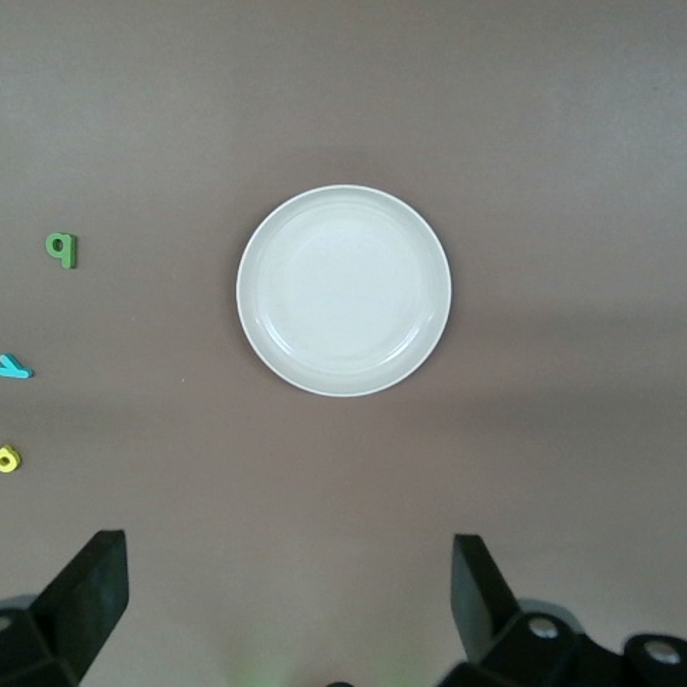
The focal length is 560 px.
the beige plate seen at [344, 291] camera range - 53.1 cm.
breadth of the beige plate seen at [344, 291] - 20.0 cm.
